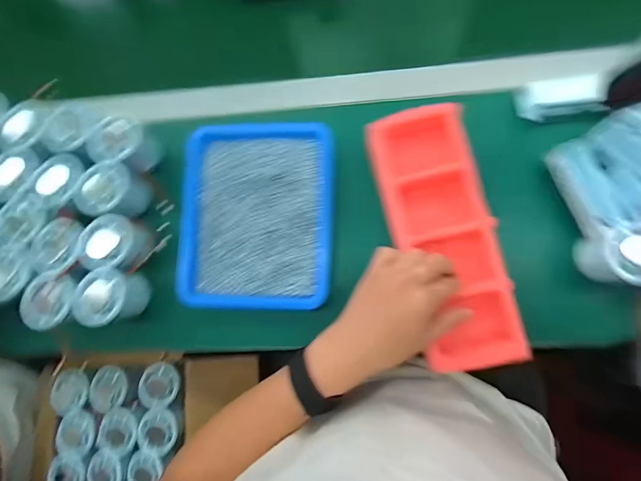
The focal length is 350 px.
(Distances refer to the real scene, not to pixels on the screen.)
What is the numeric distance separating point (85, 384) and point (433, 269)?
0.50 meters

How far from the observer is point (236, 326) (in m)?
0.51

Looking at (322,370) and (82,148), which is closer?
(322,370)

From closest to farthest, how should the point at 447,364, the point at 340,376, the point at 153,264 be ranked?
the point at 340,376
the point at 447,364
the point at 153,264

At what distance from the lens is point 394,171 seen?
37.8cm

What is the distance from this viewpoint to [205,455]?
1.131 feet

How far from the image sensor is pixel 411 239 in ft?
1.23

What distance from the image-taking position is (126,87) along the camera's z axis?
1074 mm

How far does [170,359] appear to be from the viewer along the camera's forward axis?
52.0 cm

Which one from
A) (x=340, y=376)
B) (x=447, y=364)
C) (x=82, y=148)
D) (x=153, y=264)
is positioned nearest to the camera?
(x=340, y=376)

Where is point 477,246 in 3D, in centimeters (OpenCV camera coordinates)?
(16.2, 0.6, 35.9)

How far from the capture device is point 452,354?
35.3 cm

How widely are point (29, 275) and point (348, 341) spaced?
1.184 feet

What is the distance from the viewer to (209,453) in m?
0.34

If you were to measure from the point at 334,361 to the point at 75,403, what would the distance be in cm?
41.5

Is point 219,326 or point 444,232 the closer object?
point 444,232

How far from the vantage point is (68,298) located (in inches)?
15.38

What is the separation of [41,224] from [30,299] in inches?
3.46

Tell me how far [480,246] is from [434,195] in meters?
0.07

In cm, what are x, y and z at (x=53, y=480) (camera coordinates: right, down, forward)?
(-38.1, 34.3, 49.9)

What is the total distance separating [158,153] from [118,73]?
2.611 feet

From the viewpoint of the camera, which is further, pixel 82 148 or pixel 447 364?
pixel 82 148

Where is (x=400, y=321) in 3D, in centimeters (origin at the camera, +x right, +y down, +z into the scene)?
(7.4, 7.5, 32.3)
